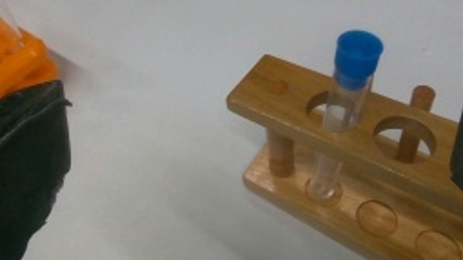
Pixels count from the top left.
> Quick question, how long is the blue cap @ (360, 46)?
Looks like 0.9 inches.
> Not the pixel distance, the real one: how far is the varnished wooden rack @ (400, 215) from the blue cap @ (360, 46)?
Around 4.3 inches.
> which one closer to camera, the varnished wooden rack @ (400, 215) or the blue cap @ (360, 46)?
The blue cap, by the look of it.
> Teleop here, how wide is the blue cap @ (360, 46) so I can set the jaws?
Around 0.5 inches, I'd say.
